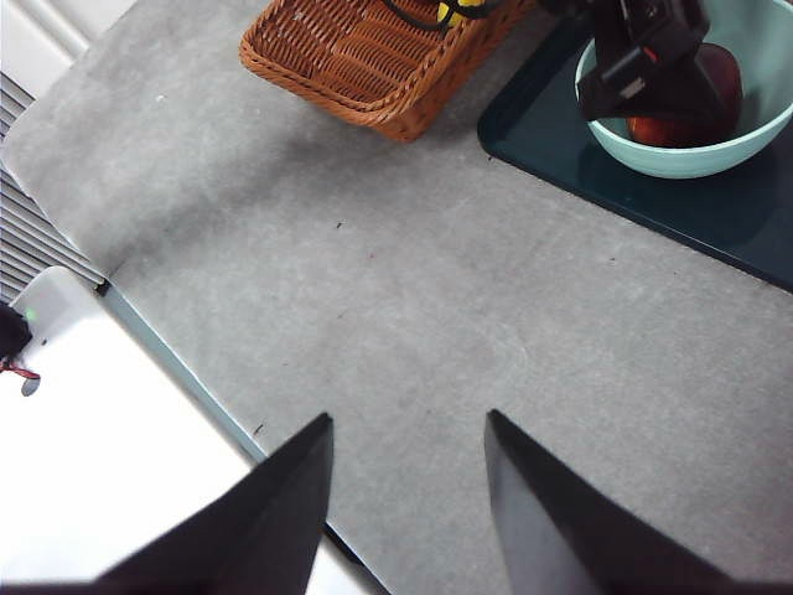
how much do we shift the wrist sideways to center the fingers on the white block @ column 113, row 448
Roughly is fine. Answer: left by 0.21 meters
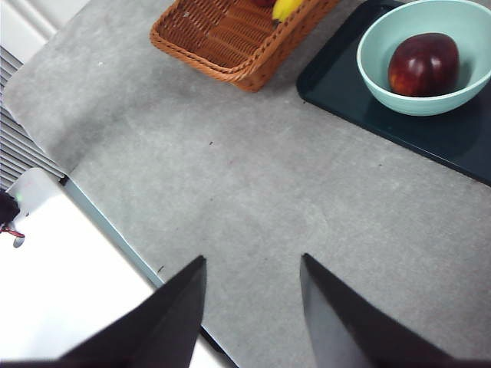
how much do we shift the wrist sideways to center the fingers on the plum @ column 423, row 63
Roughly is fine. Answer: right by 0.15 meters
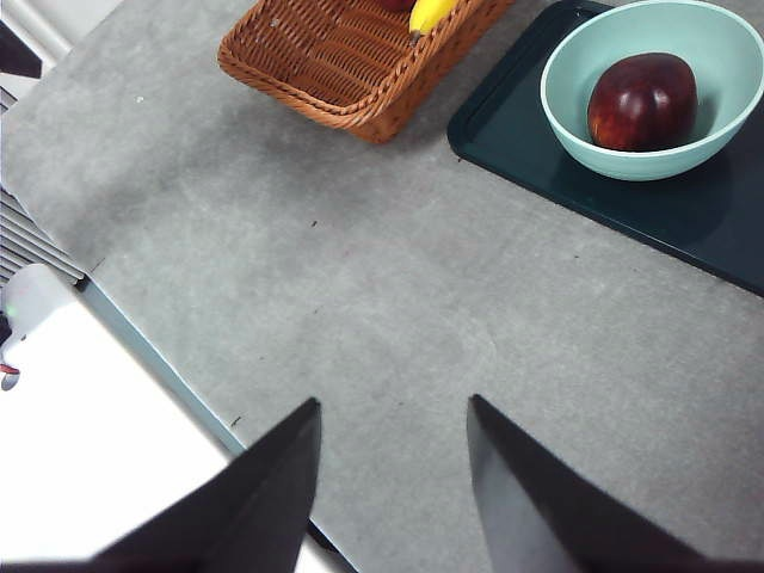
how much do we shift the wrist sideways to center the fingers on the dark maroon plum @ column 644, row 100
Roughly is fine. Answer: right by 0.14 meters
